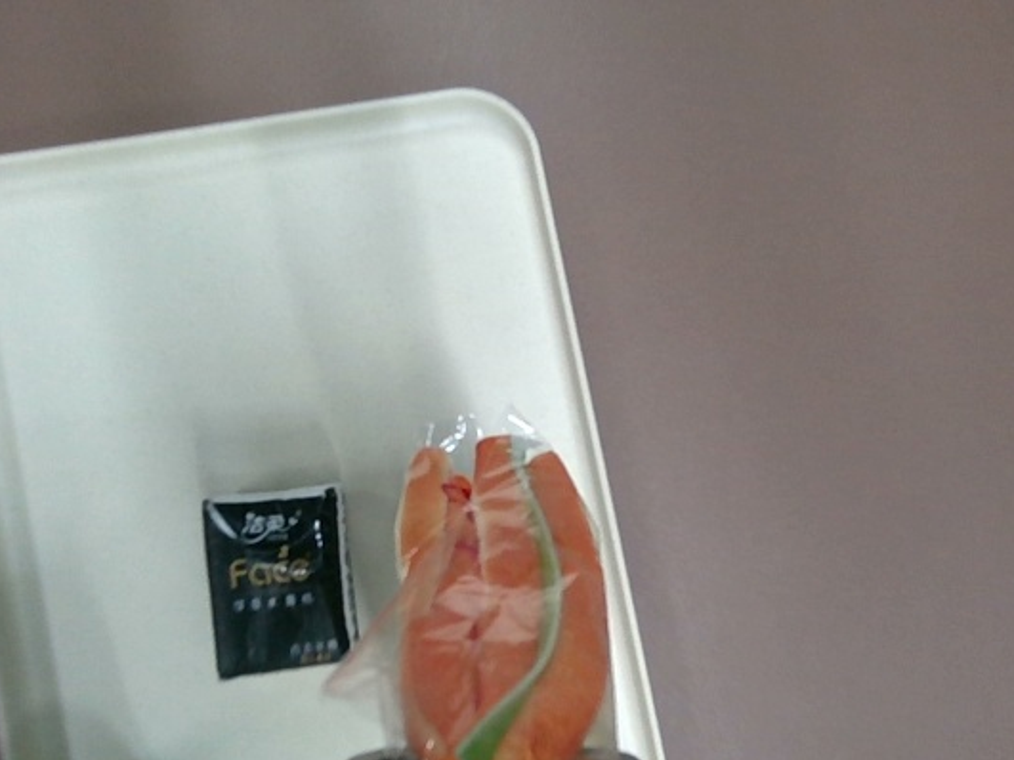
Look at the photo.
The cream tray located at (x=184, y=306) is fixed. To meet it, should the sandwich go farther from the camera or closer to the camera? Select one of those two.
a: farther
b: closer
a: farther
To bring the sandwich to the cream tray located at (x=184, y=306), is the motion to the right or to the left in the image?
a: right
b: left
b: left
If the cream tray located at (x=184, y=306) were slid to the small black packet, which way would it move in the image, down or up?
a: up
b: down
b: down
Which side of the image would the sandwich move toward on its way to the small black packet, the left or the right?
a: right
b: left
b: left
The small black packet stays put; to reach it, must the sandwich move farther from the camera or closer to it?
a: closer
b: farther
b: farther
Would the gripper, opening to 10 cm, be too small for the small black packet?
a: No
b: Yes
a: No
